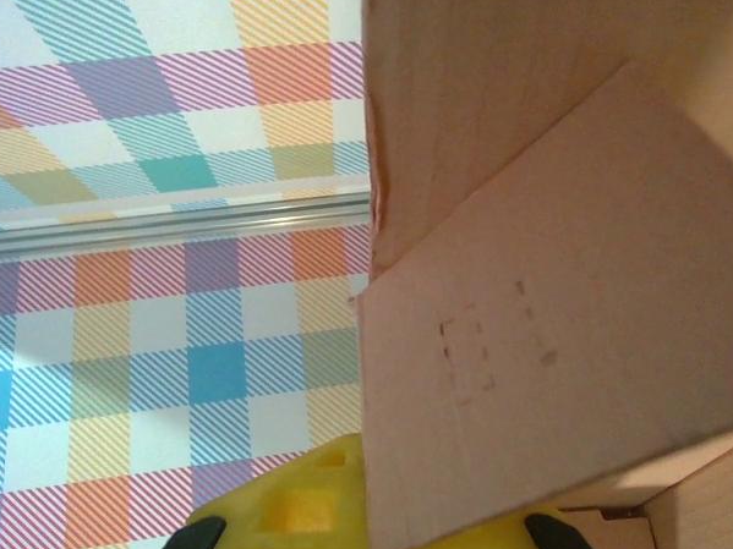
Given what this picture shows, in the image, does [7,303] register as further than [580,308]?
Yes

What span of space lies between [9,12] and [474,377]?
0.53m

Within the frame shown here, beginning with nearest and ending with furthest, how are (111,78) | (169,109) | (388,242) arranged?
(388,242)
(111,78)
(169,109)

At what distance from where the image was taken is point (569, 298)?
0.203 feet

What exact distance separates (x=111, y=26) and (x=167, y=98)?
103 mm

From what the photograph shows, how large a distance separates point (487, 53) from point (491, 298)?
3.6cm

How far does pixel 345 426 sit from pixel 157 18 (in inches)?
22.06

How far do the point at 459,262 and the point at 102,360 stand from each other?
787 millimetres

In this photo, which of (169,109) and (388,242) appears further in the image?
(169,109)

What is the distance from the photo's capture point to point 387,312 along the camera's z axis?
0.299 feet

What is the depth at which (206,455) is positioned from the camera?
695 millimetres

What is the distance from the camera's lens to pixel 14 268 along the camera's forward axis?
769mm

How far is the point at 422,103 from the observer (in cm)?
7.6

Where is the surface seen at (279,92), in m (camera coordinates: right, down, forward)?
(-0.099, -0.208, 0.550)

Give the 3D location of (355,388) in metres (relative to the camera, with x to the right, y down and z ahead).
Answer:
(-0.017, 0.174, 0.733)

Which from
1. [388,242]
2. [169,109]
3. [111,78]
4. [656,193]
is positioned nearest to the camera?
[656,193]

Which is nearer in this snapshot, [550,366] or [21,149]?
[550,366]

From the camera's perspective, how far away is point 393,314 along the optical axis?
3.52 inches

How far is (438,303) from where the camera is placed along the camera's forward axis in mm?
81

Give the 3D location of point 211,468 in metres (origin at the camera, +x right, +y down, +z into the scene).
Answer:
(-0.226, 0.283, 0.690)

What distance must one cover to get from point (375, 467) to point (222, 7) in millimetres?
470

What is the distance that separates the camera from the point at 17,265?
771 mm

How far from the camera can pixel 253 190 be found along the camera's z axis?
75.0cm
